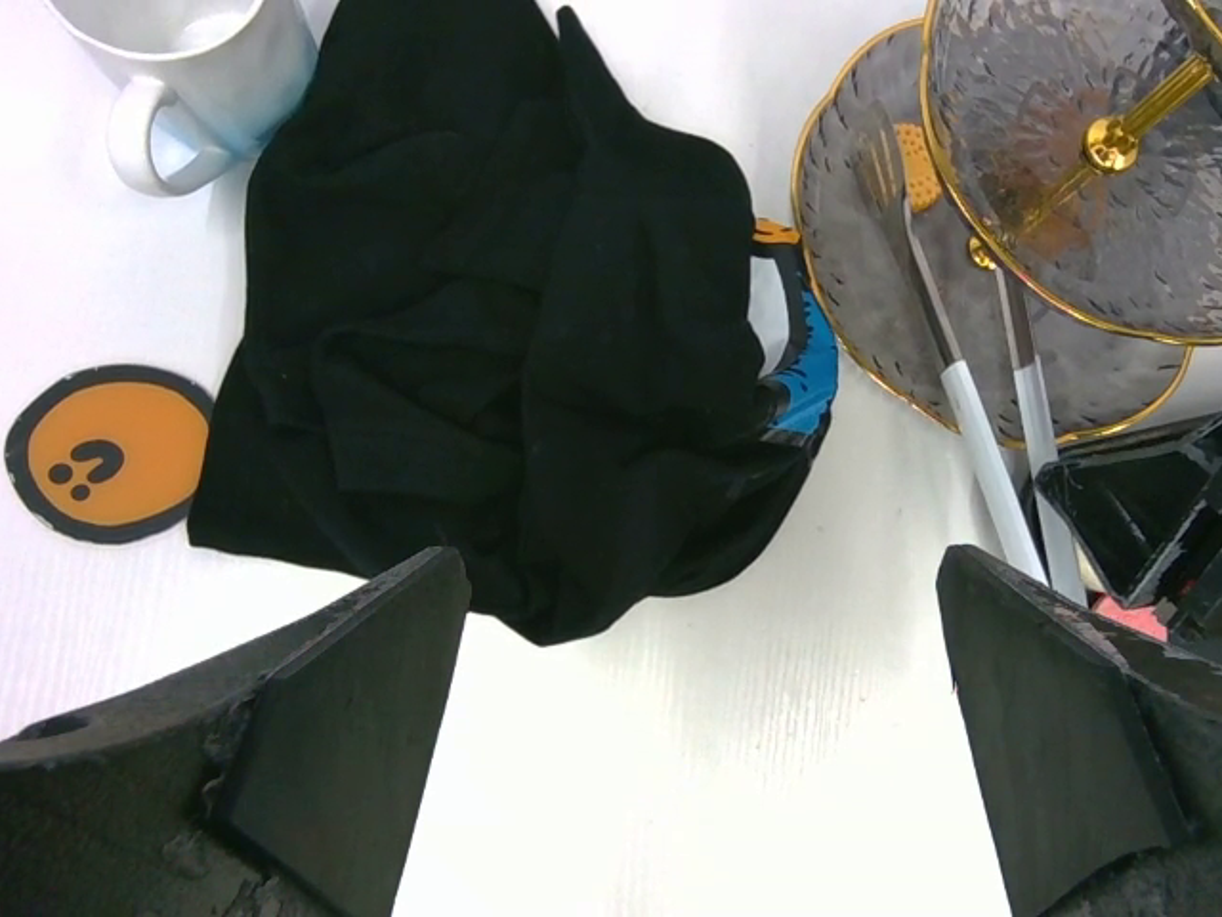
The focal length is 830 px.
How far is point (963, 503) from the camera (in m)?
0.43
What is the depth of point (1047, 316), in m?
0.46
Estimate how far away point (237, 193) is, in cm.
40.1
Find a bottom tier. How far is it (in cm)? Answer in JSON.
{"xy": [844, 249], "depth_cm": 43.7}
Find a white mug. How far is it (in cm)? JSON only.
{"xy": [193, 65], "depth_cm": 32.7}
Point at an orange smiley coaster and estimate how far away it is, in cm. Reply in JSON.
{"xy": [109, 453], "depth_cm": 37.3}
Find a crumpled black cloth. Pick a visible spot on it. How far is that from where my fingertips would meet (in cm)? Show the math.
Where the fingertips would meet: pixel (701, 565), depth: about 14.9 cm
Crumpled black cloth: pixel (501, 344), depth: about 35.2 cm
Ahead = object depth - fingertip depth = 35.2 - 14.9 = 20.3 cm
Right of the fingertips: about -8.8 cm
Down from the fingertips: about -6.8 cm
Distance = sqrt(ahead^2 + right^2 + down^2) = sqrt(20.3^2 + (-8.8)^2 + (-6.8)^2) = 23.1 cm
